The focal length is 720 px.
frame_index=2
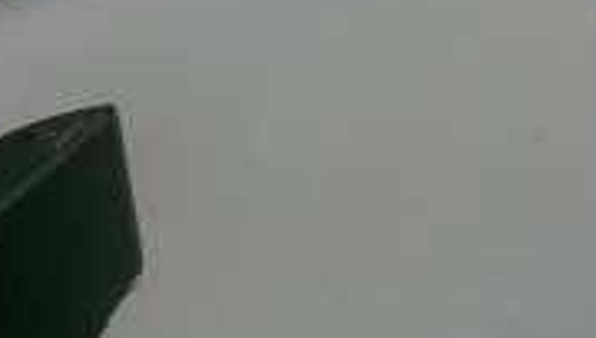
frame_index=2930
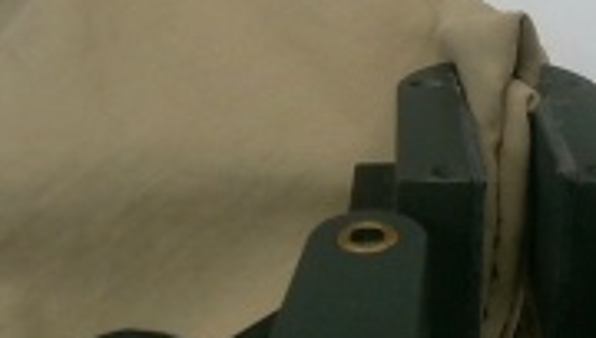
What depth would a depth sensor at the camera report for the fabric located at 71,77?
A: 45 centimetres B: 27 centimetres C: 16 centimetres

C: 16 centimetres

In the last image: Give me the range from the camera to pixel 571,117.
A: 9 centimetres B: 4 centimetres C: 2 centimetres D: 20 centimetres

A: 9 centimetres

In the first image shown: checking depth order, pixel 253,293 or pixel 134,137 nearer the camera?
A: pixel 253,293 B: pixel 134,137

A: pixel 253,293

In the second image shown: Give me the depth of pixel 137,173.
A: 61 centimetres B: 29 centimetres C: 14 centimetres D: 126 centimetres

C: 14 centimetres

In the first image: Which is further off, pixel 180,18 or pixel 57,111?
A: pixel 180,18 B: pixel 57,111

A: pixel 180,18

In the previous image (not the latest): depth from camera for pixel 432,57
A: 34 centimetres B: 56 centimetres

A: 34 centimetres

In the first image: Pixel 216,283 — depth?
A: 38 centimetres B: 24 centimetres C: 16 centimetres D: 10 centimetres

B: 24 centimetres

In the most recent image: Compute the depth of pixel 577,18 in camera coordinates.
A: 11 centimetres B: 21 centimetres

B: 21 centimetres

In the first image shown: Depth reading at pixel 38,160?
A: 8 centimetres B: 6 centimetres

A: 8 centimetres

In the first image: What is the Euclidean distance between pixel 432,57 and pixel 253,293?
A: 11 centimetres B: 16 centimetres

B: 16 centimetres

